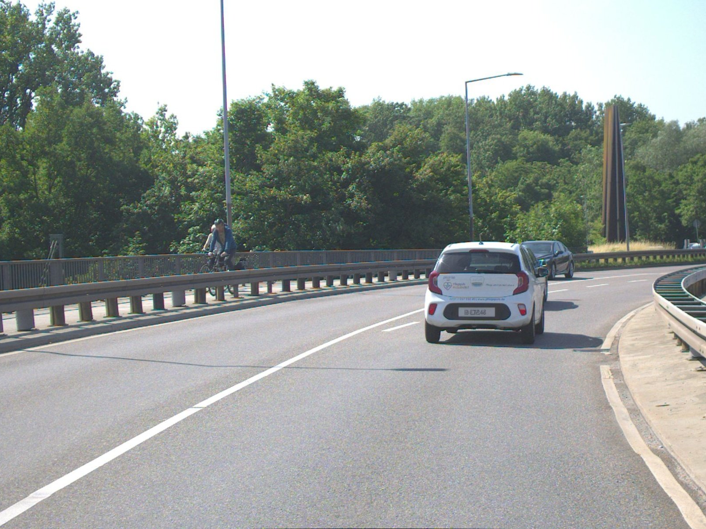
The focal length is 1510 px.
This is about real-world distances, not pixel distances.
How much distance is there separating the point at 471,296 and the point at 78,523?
1371 cm

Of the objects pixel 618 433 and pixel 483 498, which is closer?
pixel 483 498

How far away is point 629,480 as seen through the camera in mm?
9458

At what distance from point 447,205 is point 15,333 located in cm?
4690

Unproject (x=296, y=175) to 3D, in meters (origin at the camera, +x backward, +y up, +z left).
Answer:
(-68.58, 4.02, 2.56)

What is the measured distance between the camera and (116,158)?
7655cm

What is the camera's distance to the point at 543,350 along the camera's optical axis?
20.3m

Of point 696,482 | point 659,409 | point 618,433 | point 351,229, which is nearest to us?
point 696,482

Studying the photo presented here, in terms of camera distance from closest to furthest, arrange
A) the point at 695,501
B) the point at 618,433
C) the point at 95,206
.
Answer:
the point at 695,501, the point at 618,433, the point at 95,206

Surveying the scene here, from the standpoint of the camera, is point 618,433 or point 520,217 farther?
point 520,217

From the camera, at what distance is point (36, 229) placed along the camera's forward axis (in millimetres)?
74217

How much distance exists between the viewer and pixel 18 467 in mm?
9928

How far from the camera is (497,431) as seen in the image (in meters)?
12.0

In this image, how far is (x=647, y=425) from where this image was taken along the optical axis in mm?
12311

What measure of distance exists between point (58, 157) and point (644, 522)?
73211 mm

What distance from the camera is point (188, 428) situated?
11777mm

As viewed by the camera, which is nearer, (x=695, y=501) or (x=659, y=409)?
(x=695, y=501)

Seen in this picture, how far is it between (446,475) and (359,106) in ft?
202

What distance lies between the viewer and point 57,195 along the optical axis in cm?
7576

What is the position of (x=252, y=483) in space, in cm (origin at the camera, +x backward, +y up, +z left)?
(-936, -135, 62)

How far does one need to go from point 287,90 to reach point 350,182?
9.11 meters

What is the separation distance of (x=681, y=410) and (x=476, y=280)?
28.5ft

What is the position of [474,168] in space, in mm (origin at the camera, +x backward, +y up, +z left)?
(-70573, 4446, -5662)
